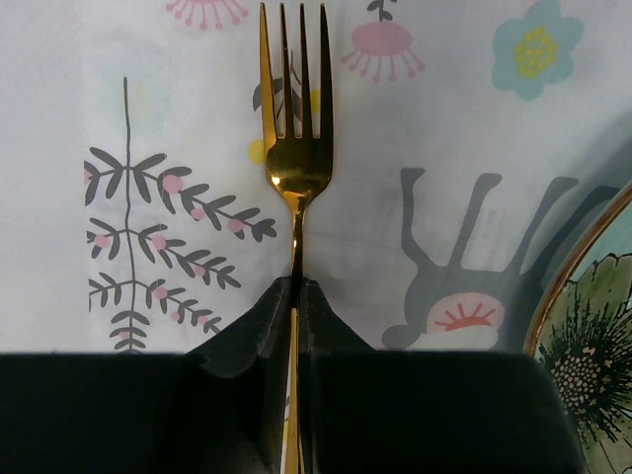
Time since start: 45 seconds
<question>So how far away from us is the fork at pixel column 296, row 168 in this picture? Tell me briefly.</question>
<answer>Estimated at 129 mm.</answer>
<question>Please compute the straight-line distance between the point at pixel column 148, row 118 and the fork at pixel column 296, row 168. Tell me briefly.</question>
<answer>Around 53 mm, point to point.</answer>
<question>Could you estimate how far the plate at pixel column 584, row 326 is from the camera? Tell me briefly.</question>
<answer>That's 133 mm.</answer>
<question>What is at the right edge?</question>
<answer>It is part of a round, plate-like dish with a floral design.</answer>
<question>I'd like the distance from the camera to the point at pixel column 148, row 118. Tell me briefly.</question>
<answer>Its depth is about 130 mm.</answer>
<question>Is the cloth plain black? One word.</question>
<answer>No</answer>
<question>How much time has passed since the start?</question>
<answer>45 seconds</answer>
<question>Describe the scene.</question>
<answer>A dark gripper holds a shiny gold fork over a white cloth printed with grey branches, pastel flowers and a grey animal figure. Part of a round dish with a green and black floral design and a brown rim shows at the right edge.</answer>
